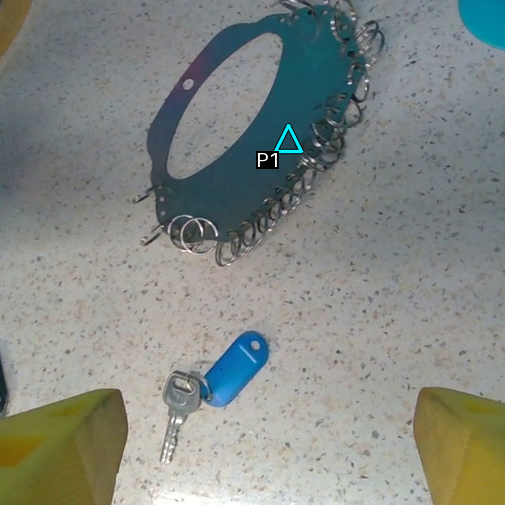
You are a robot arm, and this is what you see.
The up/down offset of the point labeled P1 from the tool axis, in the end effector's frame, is 1.0 inches up.
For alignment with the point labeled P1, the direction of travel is right.
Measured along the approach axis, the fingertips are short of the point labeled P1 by 7.4 inches.
